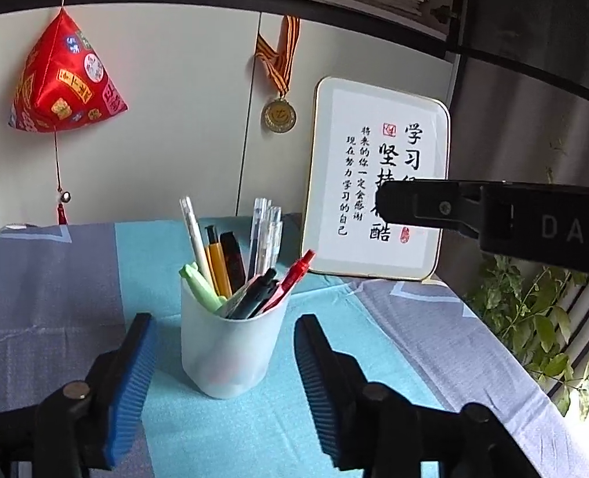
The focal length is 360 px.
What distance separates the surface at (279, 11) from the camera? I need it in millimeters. 572 mm, roughly.
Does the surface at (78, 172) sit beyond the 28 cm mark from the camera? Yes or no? Yes
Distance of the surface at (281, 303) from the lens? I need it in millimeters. About 232 mm from the camera.
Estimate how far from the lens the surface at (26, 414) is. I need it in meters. Roughly 0.06 m.
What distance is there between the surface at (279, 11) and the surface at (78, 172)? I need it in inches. Roughly 19 in in a straight line.
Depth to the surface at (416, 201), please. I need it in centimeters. Approximately 14 cm.
